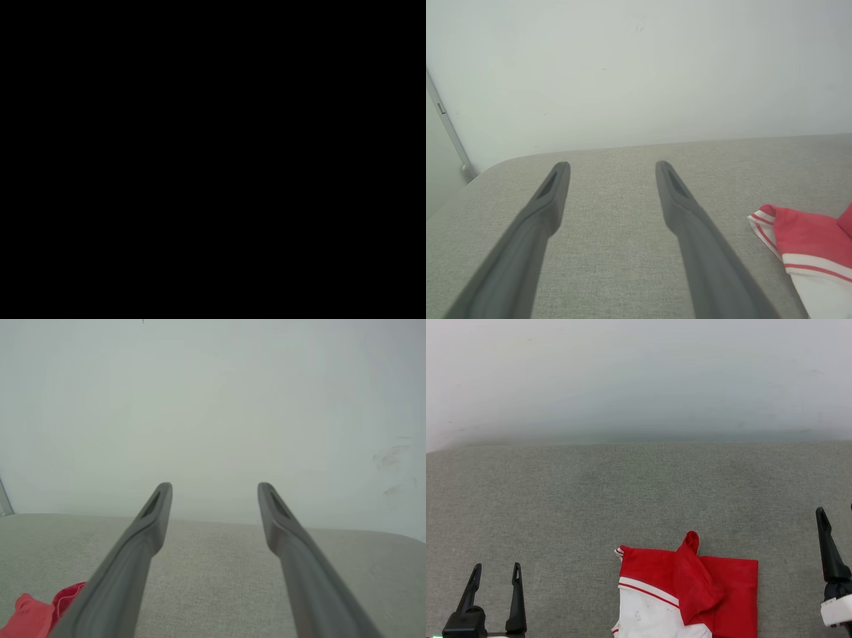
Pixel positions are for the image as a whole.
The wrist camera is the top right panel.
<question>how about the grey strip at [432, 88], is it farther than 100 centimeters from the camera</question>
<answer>nope</answer>
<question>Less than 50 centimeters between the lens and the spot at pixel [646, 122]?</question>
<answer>nope</answer>
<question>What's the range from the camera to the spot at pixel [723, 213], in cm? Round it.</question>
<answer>Its depth is about 30 centimeters.</answer>
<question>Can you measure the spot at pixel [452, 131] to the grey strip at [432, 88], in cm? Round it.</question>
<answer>16 centimeters</answer>
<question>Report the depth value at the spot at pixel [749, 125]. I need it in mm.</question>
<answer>The depth is 702 millimeters.</answer>
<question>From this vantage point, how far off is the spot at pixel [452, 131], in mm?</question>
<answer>It's roughly 724 millimeters from the lens.</answer>
